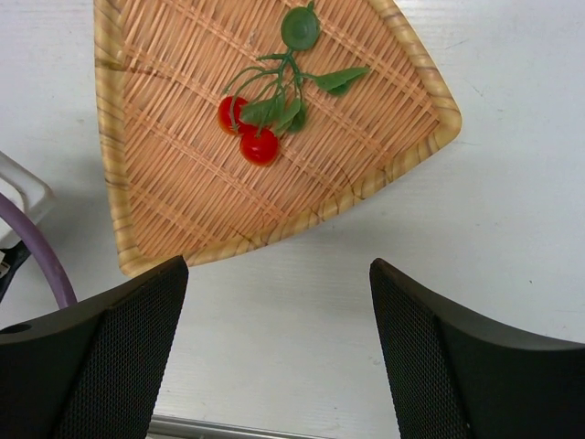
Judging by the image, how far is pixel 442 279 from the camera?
27.1 cm

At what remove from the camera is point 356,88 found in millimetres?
221

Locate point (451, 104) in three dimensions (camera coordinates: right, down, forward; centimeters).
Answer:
(8.5, -6.5, 19.1)

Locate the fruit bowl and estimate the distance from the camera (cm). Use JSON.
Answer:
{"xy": [117, 183], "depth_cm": 23.6}

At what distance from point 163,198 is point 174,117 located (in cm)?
5.7

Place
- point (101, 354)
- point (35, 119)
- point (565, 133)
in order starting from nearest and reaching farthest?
1. point (101, 354)
2. point (565, 133)
3. point (35, 119)

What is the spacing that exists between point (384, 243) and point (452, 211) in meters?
0.052

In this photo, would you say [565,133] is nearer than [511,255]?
Yes

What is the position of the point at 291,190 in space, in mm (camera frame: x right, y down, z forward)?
(-1, -24, 247)

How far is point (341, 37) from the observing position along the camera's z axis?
212mm

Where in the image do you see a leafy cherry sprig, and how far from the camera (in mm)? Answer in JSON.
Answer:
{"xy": [260, 145], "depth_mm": 231}

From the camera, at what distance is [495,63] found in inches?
8.46

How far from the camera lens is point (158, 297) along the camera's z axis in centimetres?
11.8

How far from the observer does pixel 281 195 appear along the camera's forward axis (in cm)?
24.9

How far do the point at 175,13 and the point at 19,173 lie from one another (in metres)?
0.131

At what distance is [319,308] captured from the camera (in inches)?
11.78

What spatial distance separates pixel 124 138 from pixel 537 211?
0.283m

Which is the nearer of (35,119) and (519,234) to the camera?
(519,234)

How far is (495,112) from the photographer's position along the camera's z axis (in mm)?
224
